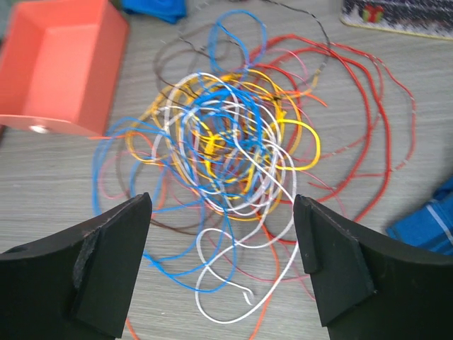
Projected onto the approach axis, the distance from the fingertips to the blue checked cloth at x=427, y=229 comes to 3.7 cm.
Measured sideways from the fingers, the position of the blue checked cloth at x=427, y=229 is 18.5 cm right.
